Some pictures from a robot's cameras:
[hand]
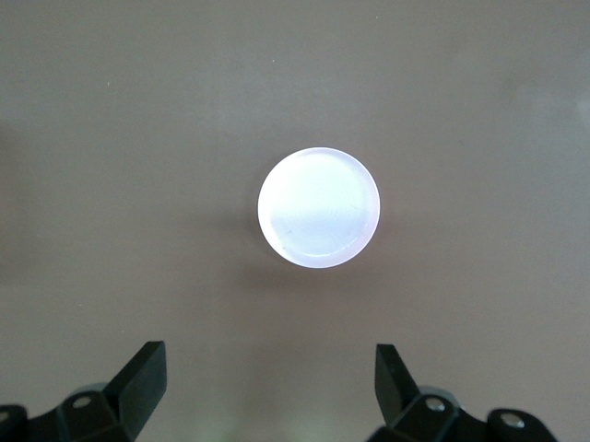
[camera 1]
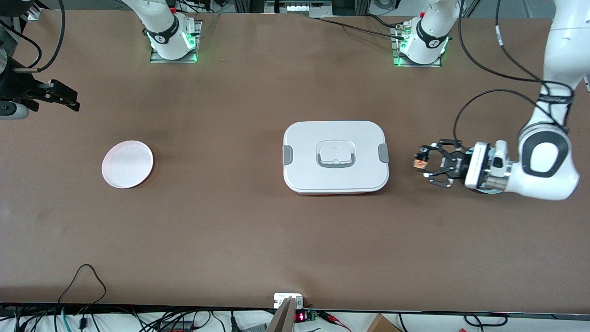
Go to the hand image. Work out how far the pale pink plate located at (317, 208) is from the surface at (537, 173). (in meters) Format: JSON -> {"value_m": 0.354}
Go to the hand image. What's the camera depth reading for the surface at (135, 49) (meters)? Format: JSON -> {"value_m": 0.507}
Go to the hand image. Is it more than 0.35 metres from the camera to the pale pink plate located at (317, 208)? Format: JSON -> {"value": true}
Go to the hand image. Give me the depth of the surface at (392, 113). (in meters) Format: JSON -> {"value_m": 0.536}
